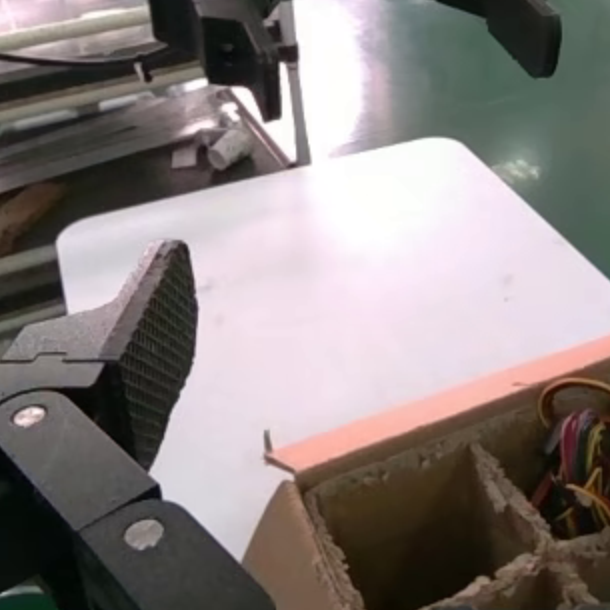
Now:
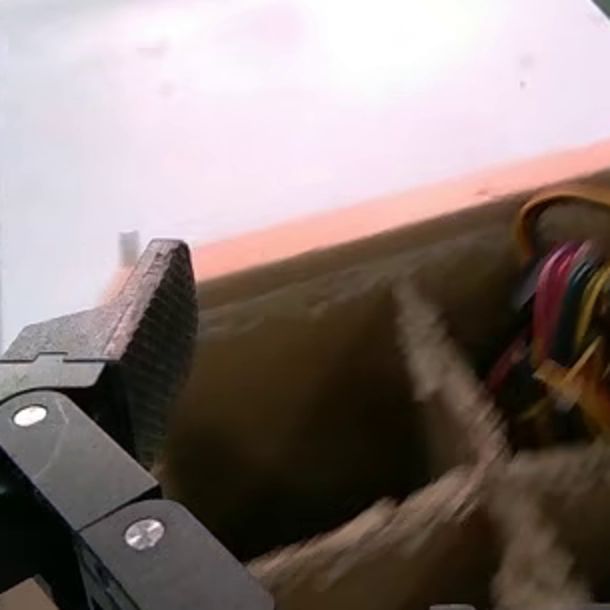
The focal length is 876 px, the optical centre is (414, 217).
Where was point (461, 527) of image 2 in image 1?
[531, 587]
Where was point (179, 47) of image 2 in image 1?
[223, 283]
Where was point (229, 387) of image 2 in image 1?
[367, 520]
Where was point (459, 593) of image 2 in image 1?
out of view
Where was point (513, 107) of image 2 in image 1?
[500, 317]
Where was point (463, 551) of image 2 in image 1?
[532, 606]
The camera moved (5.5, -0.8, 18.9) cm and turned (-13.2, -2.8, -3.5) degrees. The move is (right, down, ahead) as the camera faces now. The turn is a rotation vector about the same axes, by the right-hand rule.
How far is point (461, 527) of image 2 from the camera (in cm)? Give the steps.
Same point in image 1: (531, 587)
Lens distortion: small
Corrected for the turn = (531, 587) rotated by (13.2, 2.8, 3.5) degrees = (550, 376)
Shift in y = 376 - 527 = -151 px
Pixels from centre = 376 - 217 = 159 px
Depth = (focal length * move down - pixels from centre * move ahead) / shift = (876 * (-0.8) - 159 * 18.9) / (-151) = (-700.8 - 3005.1) / (-151) = -3705.9 / (-151) = 24.5 cm
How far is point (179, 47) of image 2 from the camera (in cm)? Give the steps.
Same point in image 1: (223, 283)
Lens distortion: small
Corrected for the turn = (223, 283) rotated by (13.2, 2.8, 3.5) degrees = (268, 70)
Shift in x = 268 - 179 = 89 px
Pixels from centre = 268 - 414 = -146 px
Depth = (focal length * move right - pixels from centre * move ahead) / shift = (876 * 5.5 - (-146) * 18.9) / 89 = (4818 - (-2759.4)) / 89 = 7577.4 / 89 = 85.1 cm
